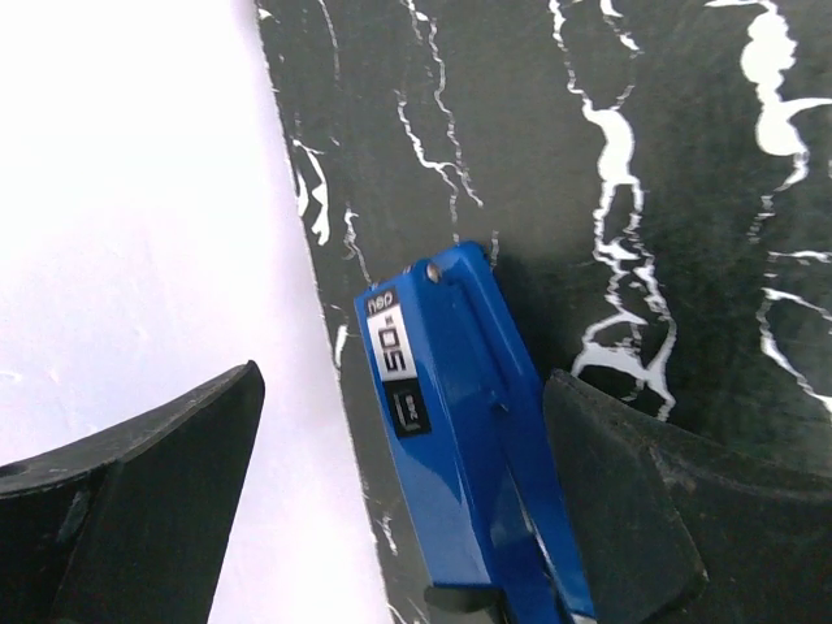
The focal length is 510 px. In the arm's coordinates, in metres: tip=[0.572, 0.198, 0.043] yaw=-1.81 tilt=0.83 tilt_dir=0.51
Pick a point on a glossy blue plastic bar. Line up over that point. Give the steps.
Glossy blue plastic bar: pixel (455, 429)
Spot straight below the gripper: (452, 351)
Gap right in the image ~ 0.022 m
Gap up in the image ~ -0.007 m
Image right, in the arm's axes = (cos(yaw), sin(yaw)) = (cos(-1.81), sin(-1.81)) = (-0.237, -0.972)
Image up, in the arm's axes = (-sin(yaw), cos(yaw)) = (0.972, -0.237)
Move = gap right * image right + gap up * image up = 0.022 * (-0.237, -0.972) + (-0.007) * (0.972, -0.237) = (-0.012, -0.020) m
New position = tip + move = (0.572, 0.198) + (-0.012, -0.020) = (0.560, 0.178) m
Distance to move = sqrt((-0.012)**2 + (-0.020)**2) = 0.023 m
Lined up to begin with (within 0.02 m)? 0.023 >= 0.02, so no
